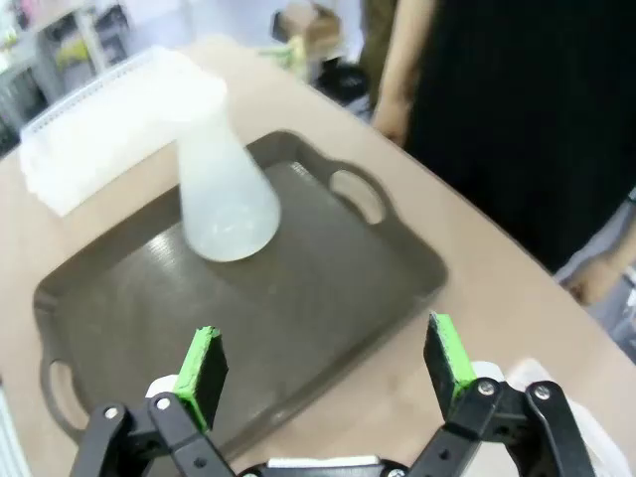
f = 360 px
> From point (x=131, y=163), how far is point (x=484, y=194), in centimeters? Round it.
50 centimeters.
> If I'm looking through this camera, how far away is point (x=375, y=396), in centimeters? Round it.
30 centimeters.
> Which one is farther, camera-wise: point (x=177, y=344) or point (x=105, y=133)?
Point (x=105, y=133).
